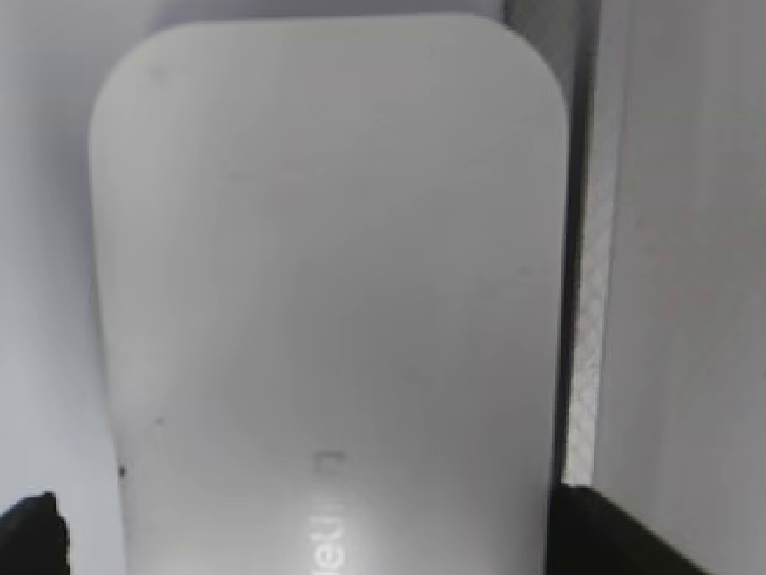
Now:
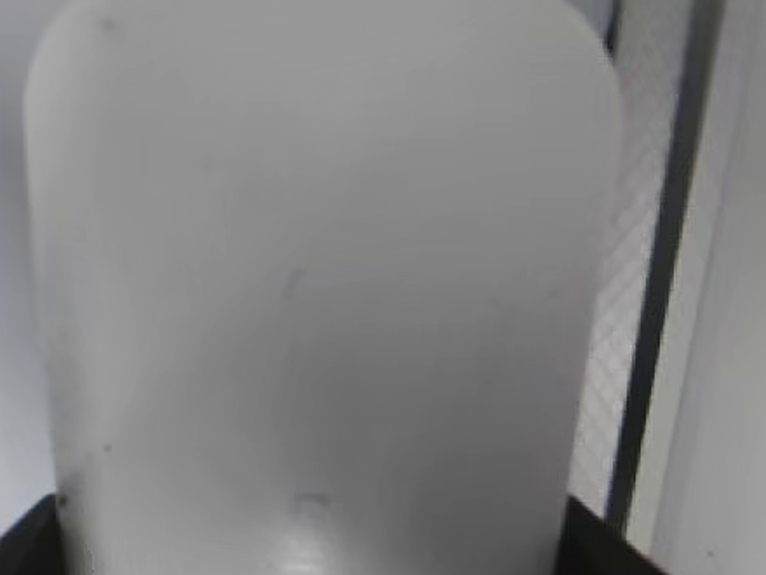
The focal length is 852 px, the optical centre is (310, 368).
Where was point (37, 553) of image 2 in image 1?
on the gripper
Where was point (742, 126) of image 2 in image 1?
out of view
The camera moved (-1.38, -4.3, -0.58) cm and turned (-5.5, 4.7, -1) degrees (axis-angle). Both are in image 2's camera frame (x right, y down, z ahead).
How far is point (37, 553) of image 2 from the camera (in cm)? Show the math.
Match in image 1: it moves with the camera, so can't triangulate
Depth by eye ≈ 9.7 cm
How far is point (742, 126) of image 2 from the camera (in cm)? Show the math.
Match in image 1: out of view, so can't triangulate
Depth by eye ≈ 12.1 cm
